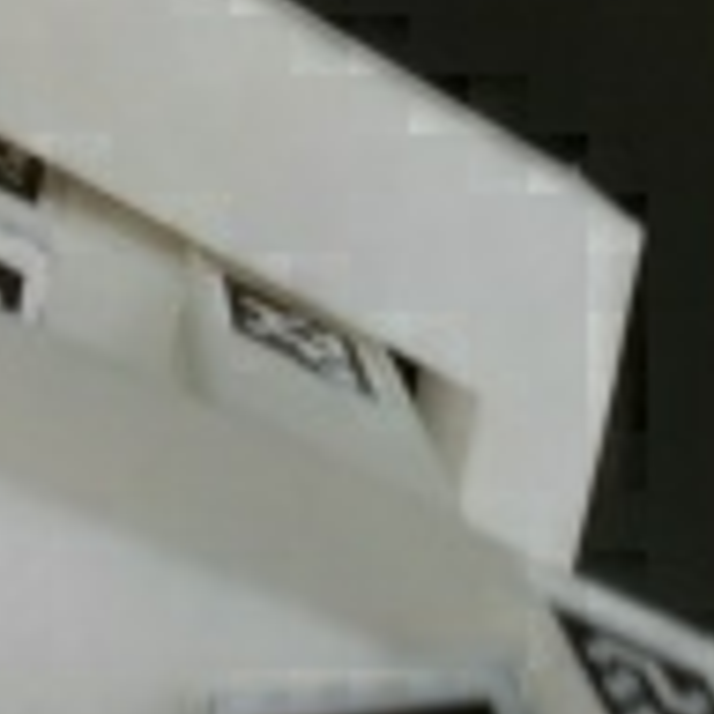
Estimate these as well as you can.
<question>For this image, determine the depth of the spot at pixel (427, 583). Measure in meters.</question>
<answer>Along the camera's viewing axis, the spot at pixel (427, 583) is 0.113 metres out.</answer>
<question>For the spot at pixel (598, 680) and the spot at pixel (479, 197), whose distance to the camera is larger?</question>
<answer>Of the spot at pixel (598, 680) and the spot at pixel (479, 197), the one farther from the camera is the spot at pixel (479, 197).</answer>
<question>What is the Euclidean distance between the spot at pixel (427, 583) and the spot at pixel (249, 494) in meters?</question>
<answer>The spot at pixel (249, 494) lies at a distance from the spot at pixel (427, 583) of about 0.018 metres.</answer>
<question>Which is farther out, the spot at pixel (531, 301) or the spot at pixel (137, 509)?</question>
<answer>Of the spot at pixel (531, 301) and the spot at pixel (137, 509), the one sitting further away is the spot at pixel (531, 301).</answer>
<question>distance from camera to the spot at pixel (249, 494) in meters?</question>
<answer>The z-distance from the camera to the spot at pixel (249, 494) is 0.111 metres.</answer>
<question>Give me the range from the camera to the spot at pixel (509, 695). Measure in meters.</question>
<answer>The distance between the lens and the spot at pixel (509, 695) is 0.097 metres.</answer>
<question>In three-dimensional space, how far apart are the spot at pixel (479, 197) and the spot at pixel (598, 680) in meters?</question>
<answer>From the spot at pixel (479, 197) to the spot at pixel (598, 680) it is 0.065 metres.</answer>
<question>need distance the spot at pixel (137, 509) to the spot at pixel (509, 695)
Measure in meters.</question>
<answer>The spot at pixel (509, 695) lies at a distance from the spot at pixel (137, 509) of about 0.032 metres.</answer>
